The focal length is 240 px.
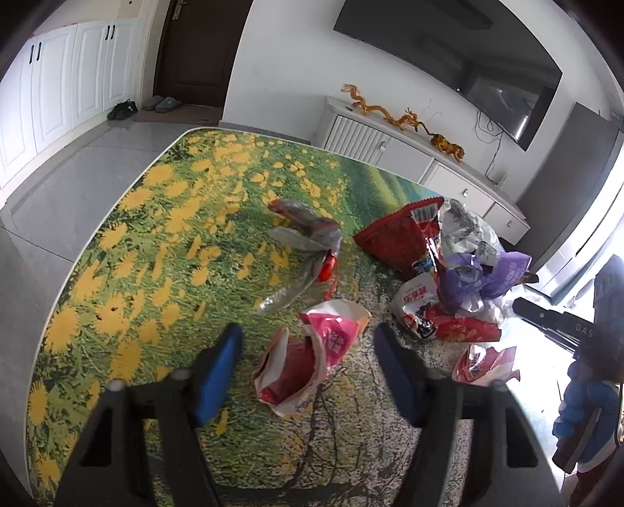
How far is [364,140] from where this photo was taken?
107.7 centimetres

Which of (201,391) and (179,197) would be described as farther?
(179,197)

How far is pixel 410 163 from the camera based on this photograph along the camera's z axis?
115.0 centimetres

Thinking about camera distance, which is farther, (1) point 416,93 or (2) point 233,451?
(1) point 416,93

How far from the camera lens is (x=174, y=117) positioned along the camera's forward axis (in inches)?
51.39

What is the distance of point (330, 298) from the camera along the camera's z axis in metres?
0.17

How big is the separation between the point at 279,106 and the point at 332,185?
4.018ft

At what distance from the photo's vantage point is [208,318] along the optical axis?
0.13 m

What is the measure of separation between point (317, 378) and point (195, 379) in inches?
2.14

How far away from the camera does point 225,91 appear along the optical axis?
4.655 ft

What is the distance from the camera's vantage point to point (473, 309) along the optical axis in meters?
0.17

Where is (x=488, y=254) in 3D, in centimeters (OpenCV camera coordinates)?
(17.2, -0.8, 18.2)

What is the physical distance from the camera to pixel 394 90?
1.05m

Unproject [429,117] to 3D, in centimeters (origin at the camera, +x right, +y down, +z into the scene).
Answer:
(75.2, -90.2, 114.7)

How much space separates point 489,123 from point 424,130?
0.57m

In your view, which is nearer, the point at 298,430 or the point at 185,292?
the point at 298,430

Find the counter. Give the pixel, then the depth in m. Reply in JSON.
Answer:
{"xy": [136, 242], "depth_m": 0.146}

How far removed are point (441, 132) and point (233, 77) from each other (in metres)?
1.33

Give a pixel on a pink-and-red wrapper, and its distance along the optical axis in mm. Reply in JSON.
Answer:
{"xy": [307, 358], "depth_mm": 109}
